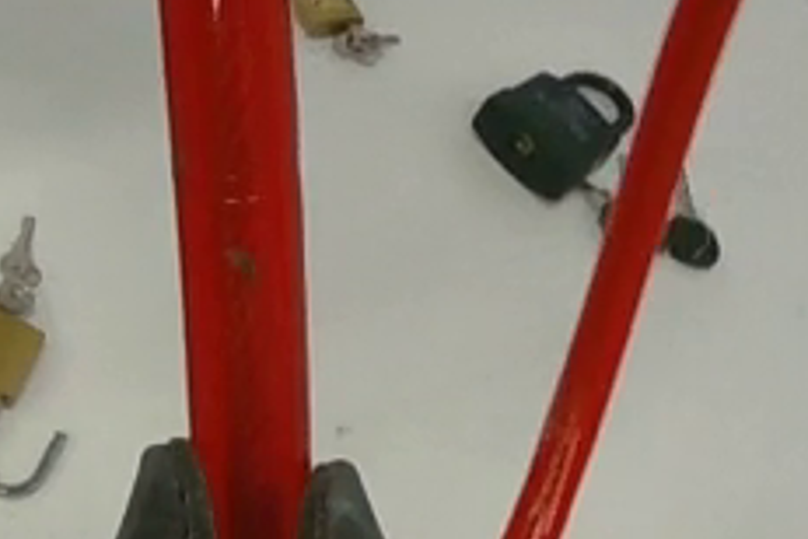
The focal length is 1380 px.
Does a 100 millimetres opening suffice to grasp the black padlock located at (x=554, y=127) across its width?
[1] No [2] Yes
[2] Yes
